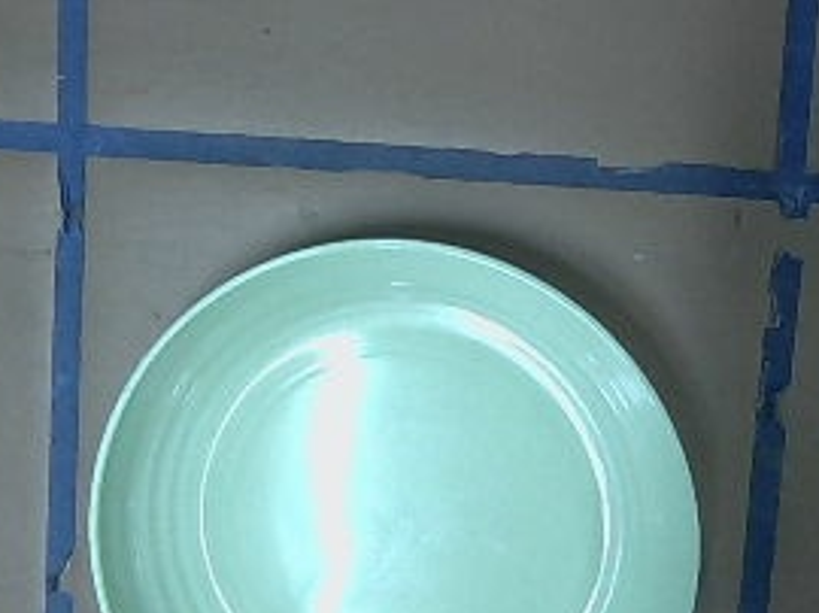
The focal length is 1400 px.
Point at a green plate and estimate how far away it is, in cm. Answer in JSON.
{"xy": [395, 529], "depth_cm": 48.3}
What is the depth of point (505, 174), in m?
0.468
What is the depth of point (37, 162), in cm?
48.2
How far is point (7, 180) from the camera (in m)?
0.484
